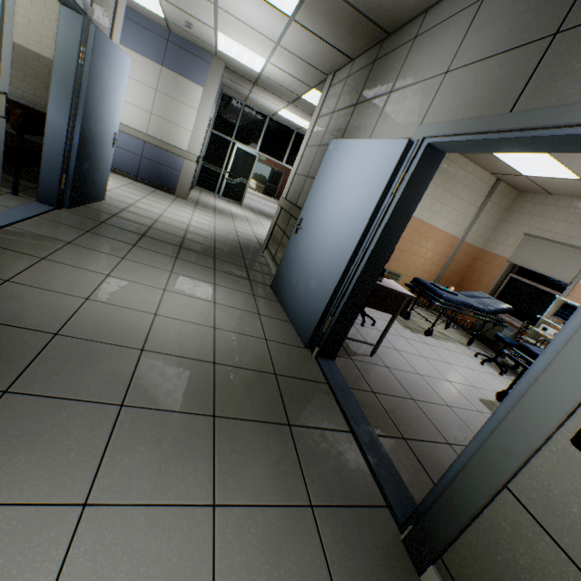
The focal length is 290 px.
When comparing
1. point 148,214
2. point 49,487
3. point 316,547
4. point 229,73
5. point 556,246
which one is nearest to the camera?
point 49,487

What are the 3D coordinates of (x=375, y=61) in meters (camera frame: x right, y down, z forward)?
(1.02, -2.76, 3.50)

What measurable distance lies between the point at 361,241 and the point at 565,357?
166cm

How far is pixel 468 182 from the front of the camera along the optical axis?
6.27 m

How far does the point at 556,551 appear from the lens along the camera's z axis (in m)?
1.00

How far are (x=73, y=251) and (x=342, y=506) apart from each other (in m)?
3.11

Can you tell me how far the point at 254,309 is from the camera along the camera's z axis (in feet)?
10.9

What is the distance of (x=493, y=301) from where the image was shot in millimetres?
5629

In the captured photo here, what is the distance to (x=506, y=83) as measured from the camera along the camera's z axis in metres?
1.71

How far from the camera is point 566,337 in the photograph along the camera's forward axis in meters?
1.13

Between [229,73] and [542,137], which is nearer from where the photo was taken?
[542,137]

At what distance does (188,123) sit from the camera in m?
7.03

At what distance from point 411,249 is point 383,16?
4470 mm

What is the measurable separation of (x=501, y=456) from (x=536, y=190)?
23.0 feet

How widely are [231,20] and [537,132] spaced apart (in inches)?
202

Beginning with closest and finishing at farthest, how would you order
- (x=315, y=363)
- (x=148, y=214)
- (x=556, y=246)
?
(x=315, y=363)
(x=148, y=214)
(x=556, y=246)

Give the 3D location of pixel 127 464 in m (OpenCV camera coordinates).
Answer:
(-0.73, 0.78, 1.30)

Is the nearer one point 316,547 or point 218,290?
point 316,547

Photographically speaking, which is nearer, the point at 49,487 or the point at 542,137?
the point at 49,487

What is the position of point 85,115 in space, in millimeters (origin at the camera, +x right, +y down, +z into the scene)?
(-2391, -2041, 3393)

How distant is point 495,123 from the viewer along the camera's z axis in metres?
1.68

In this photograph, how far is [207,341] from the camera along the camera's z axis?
238 centimetres

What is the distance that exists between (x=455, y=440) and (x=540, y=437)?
5.51 ft
